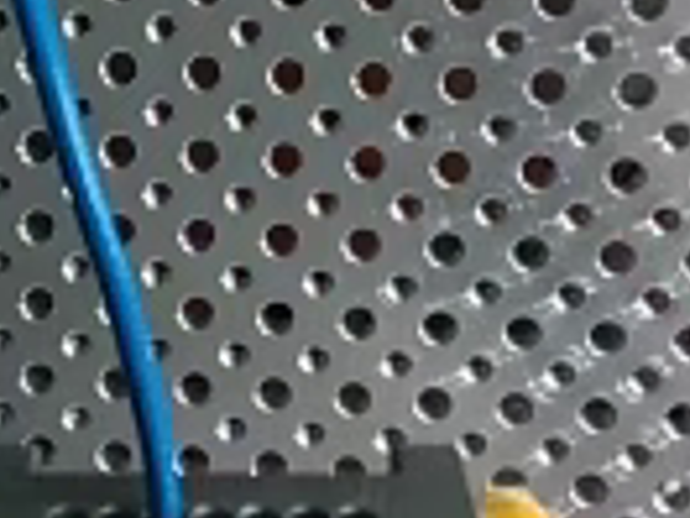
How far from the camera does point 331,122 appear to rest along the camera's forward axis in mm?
381

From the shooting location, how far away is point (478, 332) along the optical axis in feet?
1.279

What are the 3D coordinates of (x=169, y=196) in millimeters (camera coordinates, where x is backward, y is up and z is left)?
(-381, 15, 43)

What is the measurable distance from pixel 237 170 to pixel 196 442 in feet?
0.236

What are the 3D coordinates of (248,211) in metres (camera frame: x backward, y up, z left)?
(-0.382, 0.011, 0.023)

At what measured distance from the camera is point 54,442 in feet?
1.309

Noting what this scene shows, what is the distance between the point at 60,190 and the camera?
1.248 feet

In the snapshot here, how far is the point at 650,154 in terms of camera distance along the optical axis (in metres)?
0.377

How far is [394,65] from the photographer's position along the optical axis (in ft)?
1.221

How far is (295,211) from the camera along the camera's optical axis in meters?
0.382

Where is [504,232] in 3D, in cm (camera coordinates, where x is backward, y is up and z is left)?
(-38.3, 0.6, -3.8)

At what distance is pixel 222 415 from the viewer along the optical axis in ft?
1.301

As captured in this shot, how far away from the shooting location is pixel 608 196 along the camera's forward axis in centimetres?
38.0
